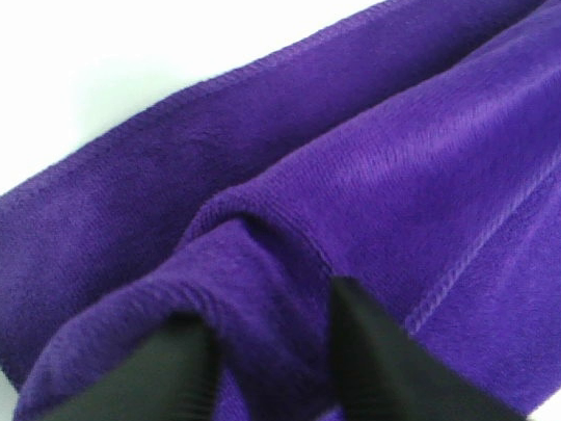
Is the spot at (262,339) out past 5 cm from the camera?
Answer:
yes
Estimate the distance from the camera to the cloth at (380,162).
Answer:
It's 14.0 cm away.
